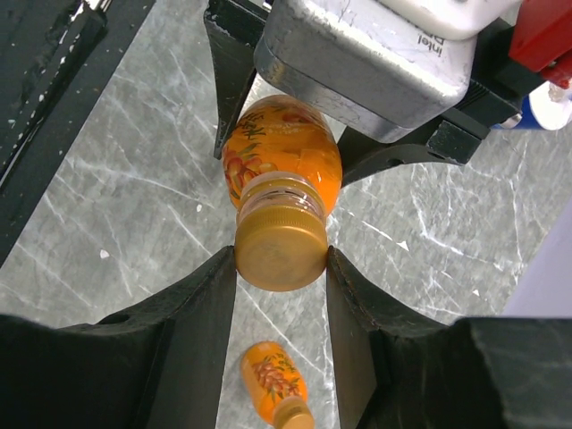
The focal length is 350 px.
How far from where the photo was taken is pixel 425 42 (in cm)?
6.4

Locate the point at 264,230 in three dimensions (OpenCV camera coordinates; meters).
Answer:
(-0.011, 0.007, 0.134)

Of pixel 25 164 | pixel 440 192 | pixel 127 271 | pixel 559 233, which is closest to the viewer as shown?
pixel 25 164

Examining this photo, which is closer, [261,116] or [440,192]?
[261,116]

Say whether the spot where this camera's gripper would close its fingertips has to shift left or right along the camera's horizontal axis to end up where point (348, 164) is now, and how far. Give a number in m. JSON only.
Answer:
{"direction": "right", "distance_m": 0.036}

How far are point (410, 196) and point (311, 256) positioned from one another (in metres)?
0.389

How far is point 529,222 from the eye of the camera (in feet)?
1.989

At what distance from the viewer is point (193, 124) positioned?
364 millimetres

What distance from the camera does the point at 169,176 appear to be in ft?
1.203

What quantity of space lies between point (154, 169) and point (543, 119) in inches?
17.61

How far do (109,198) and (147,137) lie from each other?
0.073 m

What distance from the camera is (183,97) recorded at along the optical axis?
354 mm

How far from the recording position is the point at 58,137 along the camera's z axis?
12.82 inches

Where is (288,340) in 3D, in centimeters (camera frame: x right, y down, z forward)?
(-0.6, 17.3, 47.1)

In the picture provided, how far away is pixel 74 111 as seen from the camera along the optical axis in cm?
32.6

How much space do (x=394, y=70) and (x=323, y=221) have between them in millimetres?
91

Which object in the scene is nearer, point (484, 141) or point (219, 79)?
point (219, 79)

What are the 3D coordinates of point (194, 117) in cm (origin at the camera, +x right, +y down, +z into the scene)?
(-10.2, -9.8, 36.2)

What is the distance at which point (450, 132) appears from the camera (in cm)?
13.3

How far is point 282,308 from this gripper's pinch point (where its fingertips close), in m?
0.325

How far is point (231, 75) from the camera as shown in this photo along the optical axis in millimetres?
153

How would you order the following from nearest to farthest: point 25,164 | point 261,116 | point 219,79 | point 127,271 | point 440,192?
point 219,79 < point 261,116 < point 25,164 < point 127,271 < point 440,192

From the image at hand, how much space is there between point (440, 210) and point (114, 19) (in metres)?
0.467

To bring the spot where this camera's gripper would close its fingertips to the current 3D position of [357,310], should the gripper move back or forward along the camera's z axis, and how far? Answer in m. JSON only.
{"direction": "back", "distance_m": 0.067}

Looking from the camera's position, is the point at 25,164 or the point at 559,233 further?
the point at 559,233

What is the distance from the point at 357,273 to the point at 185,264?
1.045ft

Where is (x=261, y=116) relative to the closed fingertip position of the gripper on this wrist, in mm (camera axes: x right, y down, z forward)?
(-12, -72, 47)
